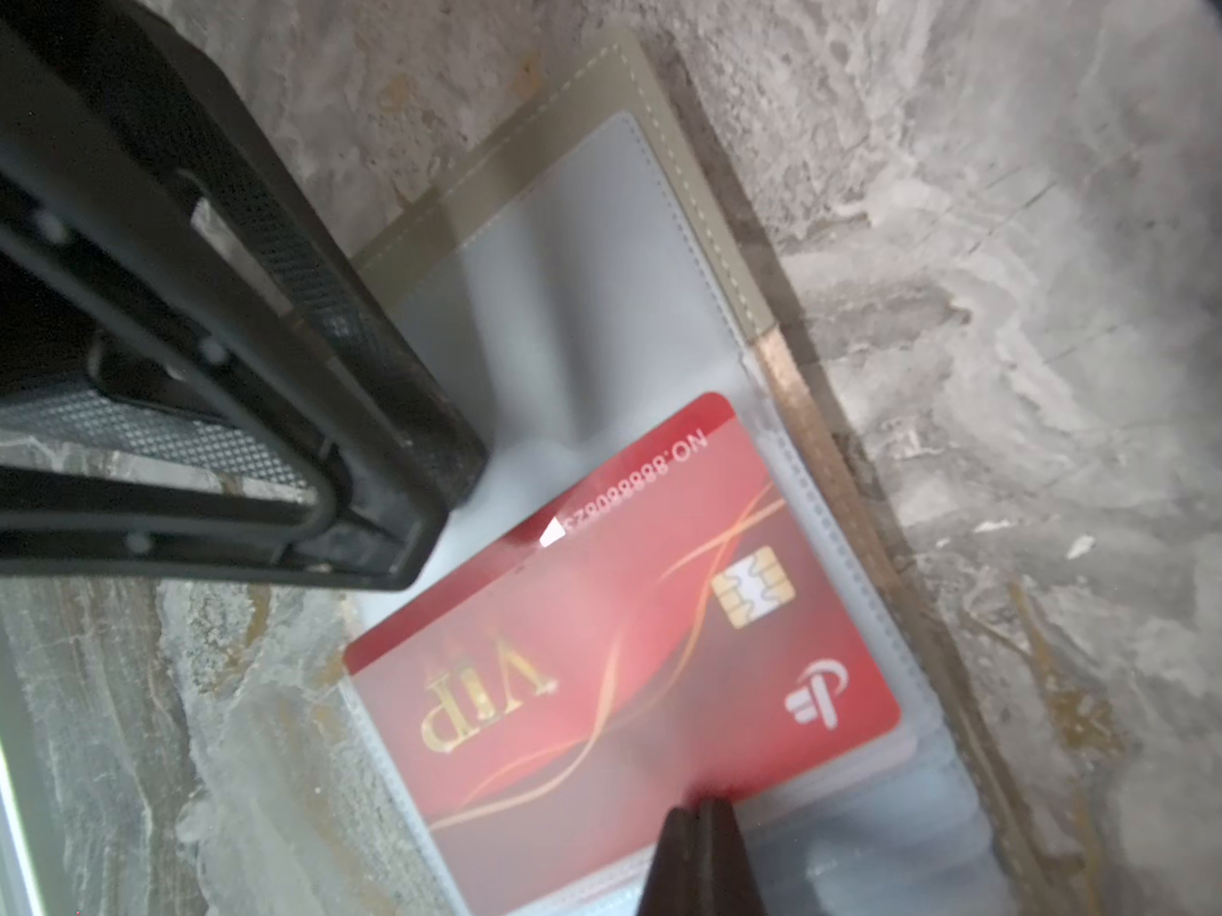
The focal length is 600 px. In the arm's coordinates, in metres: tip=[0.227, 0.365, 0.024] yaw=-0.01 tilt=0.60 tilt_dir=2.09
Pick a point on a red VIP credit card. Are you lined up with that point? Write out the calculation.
Red VIP credit card: pixel (634, 668)
Where the gripper would land if lowered straight down: (707, 805)
Gap right in the image ≈ -0.008 m
Gap up in the image ≈ 0.025 m
Image right, in the arm's axes = (cos(yaw), sin(yaw)) = (cos(-0.01), sin(-0.01)) = (1.000, -0.010)
Image up, in the arm's axes = (-sin(yaw), cos(yaw)) = (0.010, 1.000)
Move = gap right · image right + gap up · image up = -0.008 · (1.000, -0.010) + 0.025 · (0.010, 1.000) = (-0.008, 0.025) m
Target = tip + move = (0.227, 0.365) + (-0.008, 0.025) = (0.219, 0.390) m
Length of the move = √((-0.008)² + 0.025²) = 0.026 m
Lined up (within 0.02 m)? 0.026 ≥ 0.02, so no
